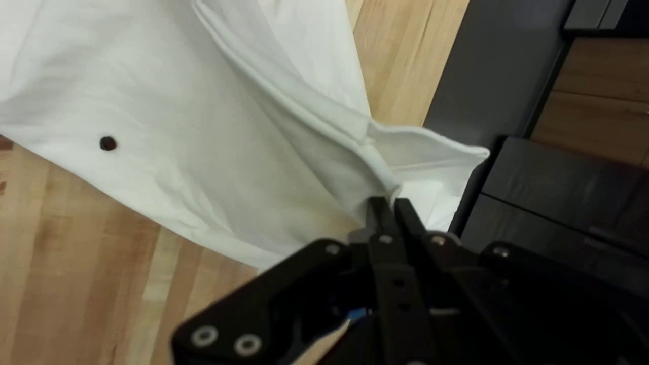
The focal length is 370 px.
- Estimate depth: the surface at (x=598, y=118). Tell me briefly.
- Maybe 201.7 centimeters.
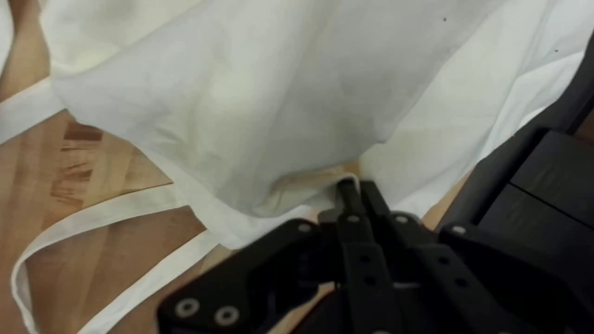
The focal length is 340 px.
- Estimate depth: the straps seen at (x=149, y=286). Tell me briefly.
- Maybe 37.1 centimeters.
